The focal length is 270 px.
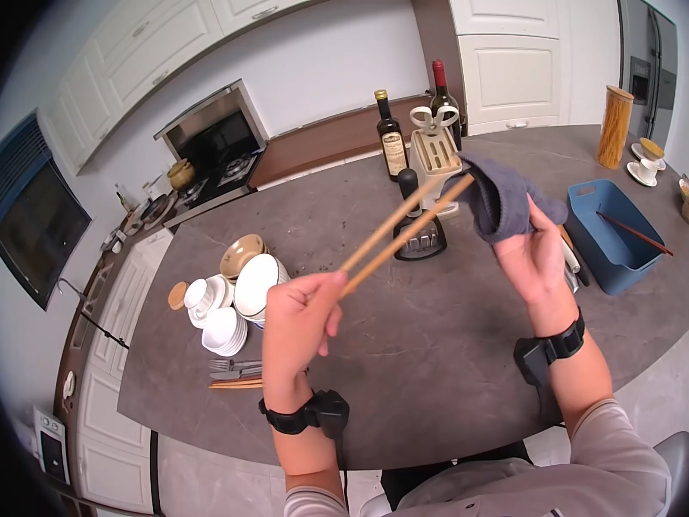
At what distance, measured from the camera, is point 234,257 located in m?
0.64

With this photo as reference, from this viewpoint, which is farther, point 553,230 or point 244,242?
point 244,242

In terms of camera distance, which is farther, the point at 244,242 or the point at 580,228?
the point at 244,242

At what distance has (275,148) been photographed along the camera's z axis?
61.13 inches

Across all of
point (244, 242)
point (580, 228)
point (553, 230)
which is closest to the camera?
point (553, 230)

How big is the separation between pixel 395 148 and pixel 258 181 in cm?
98.4

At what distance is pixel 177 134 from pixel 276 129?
0.86 metres

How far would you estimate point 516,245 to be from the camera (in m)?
0.26

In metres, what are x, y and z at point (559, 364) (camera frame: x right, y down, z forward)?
(0.245, 0.130, 0.215)

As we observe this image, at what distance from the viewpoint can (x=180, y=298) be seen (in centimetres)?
69.6

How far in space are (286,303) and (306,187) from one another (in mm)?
682

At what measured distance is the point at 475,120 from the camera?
38.87 inches

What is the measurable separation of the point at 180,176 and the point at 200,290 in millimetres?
1291

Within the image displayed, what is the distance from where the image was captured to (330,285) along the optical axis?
0.809 feet

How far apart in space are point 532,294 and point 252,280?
42.1 cm

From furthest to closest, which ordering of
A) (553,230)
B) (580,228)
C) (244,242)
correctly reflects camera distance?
(244,242)
(580,228)
(553,230)

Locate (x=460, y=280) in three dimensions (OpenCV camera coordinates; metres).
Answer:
(0.220, 0.043, 0.469)

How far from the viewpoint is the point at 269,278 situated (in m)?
0.43

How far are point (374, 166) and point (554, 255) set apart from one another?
70.4 cm

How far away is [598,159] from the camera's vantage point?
0.50 m

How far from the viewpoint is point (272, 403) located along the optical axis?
241 mm

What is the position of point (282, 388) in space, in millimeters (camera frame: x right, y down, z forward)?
(-64, 128, 234)
